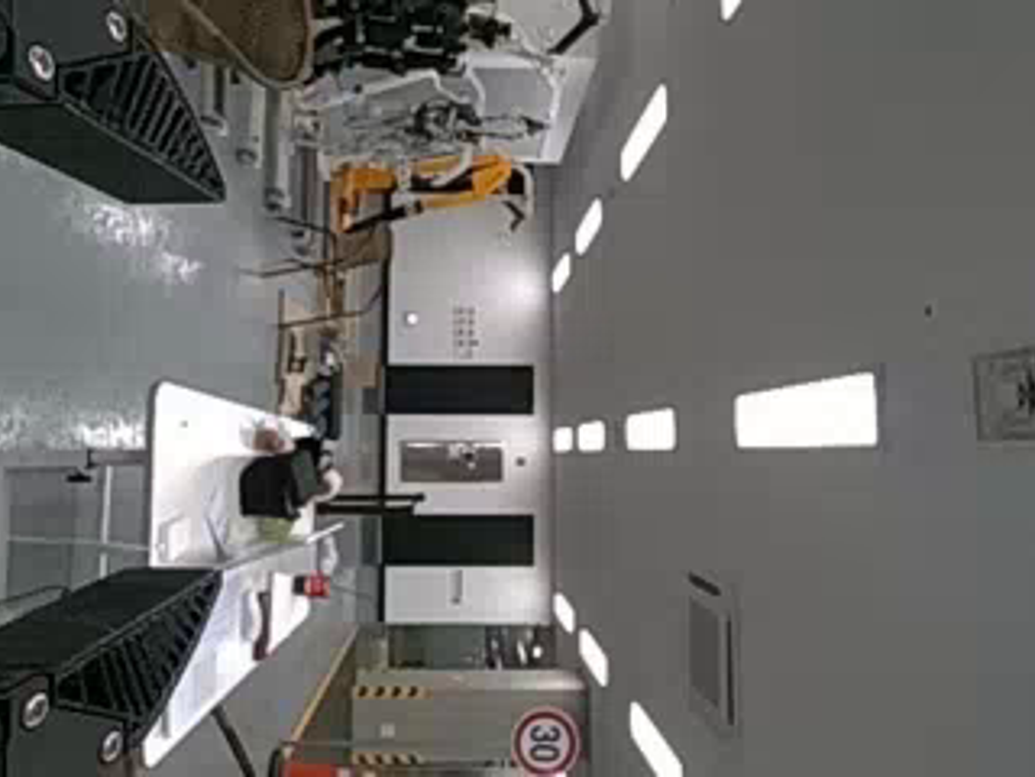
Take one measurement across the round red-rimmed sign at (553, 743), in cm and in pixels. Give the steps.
Real size ≈ 45.1 cm
Opposite edges: (515, 743), (580, 743)
Size in the image = 580 - 515 = 65 px
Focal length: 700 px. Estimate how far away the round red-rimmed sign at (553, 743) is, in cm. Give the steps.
Depth = focal length · real size / size in the image = 700 · 45.1 / 65 = 485.7 cm
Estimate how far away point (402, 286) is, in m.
8.255
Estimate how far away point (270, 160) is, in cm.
424.6
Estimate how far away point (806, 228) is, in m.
3.052
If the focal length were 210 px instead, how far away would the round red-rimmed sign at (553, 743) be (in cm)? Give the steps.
Depth = focal length · real size / size in the image = 210 · 45.1 / 65 = 145.7 cm
